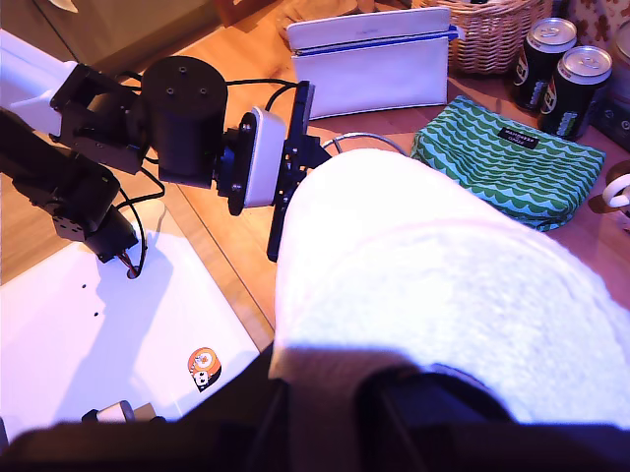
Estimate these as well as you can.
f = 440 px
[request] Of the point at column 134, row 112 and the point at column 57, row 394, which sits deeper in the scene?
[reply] the point at column 57, row 394
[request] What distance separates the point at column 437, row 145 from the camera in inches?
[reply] 22.9 in
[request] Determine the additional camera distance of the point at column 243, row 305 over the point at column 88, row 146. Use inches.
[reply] 7.9 in
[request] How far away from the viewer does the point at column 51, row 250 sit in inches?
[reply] 25.8 in
